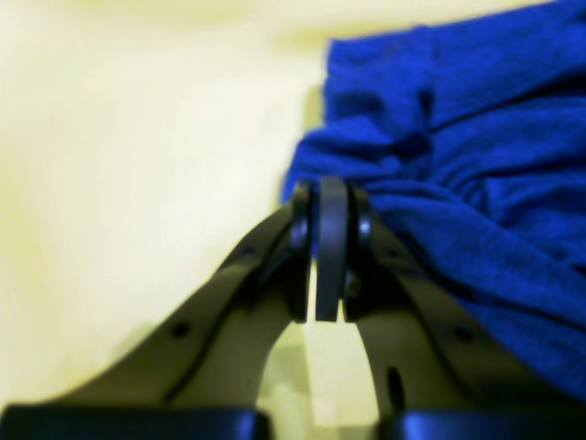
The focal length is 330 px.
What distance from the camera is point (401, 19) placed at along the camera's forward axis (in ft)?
0.577

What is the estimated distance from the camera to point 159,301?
0.160 metres

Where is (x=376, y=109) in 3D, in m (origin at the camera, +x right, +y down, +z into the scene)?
(0.041, -0.054, 0.159)

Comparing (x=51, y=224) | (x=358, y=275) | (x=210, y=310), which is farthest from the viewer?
(x=51, y=224)

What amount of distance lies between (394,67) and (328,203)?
0.347 feet

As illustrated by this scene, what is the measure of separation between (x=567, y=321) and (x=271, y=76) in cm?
18.1

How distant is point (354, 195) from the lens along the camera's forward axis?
0.329ft

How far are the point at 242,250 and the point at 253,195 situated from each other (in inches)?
3.14

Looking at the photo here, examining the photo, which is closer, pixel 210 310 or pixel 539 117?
pixel 210 310

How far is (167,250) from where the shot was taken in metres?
0.160

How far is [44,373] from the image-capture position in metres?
0.155

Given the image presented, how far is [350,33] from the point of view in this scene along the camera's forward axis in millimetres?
173

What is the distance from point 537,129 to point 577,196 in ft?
0.134

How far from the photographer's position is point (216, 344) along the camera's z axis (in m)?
0.062

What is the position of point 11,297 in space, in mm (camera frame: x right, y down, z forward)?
(-119, 33, 154)

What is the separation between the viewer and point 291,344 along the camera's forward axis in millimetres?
164

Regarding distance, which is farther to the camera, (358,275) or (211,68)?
(211,68)

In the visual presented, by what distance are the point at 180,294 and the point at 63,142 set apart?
0.084 metres

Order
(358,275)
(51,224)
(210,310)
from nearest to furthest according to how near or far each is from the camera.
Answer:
1. (210,310)
2. (358,275)
3. (51,224)

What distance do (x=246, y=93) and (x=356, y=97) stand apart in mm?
54

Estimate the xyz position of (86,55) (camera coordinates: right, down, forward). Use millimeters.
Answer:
(-91, -73, 158)

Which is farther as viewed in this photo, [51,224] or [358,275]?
[51,224]

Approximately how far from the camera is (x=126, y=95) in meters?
0.160
